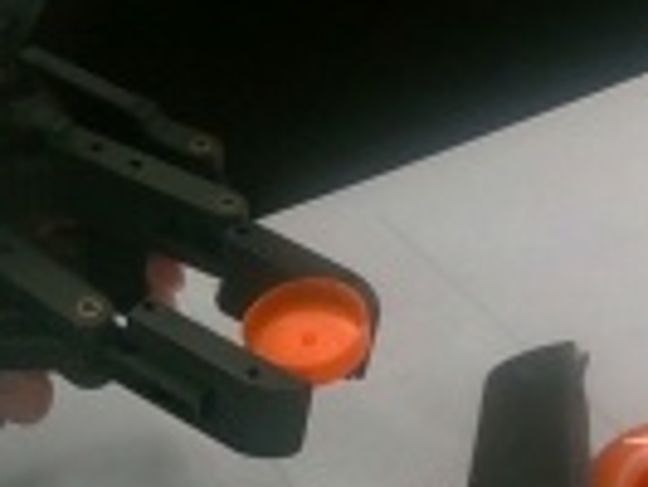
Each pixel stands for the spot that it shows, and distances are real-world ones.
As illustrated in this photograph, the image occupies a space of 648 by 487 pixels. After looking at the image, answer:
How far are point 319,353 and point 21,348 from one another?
0.190 ft

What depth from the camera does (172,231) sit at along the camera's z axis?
0.266 meters

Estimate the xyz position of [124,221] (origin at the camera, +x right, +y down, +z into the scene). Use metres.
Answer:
(-0.045, -0.004, 0.269)

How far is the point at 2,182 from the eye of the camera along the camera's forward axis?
10.42 inches

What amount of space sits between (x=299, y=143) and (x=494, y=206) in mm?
376

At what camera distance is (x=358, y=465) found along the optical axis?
33.4 centimetres

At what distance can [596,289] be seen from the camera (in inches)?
15.04

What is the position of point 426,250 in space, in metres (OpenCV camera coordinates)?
(0.044, 0.003, 0.456)

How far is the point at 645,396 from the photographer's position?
12.37 inches

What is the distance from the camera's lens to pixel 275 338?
235 mm

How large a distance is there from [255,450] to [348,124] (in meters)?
0.638

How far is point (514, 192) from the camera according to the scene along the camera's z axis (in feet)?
1.575

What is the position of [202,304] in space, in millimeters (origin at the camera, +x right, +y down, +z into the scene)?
(-50, 27, 484)

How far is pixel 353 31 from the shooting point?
83.1 cm

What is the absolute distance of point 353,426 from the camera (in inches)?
13.93
